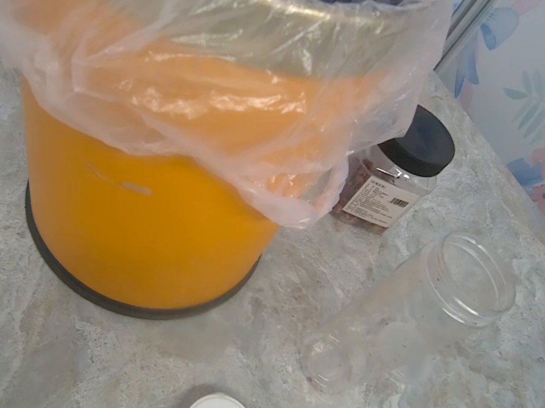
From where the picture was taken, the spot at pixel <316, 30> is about 15.5 cm away.
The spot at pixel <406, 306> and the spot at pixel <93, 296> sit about 23.2 cm from each other.
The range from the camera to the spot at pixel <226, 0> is 14.1 cm.
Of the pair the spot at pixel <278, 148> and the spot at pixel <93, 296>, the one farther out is the spot at pixel <93, 296>.
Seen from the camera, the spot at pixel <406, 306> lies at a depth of 26.6 cm.
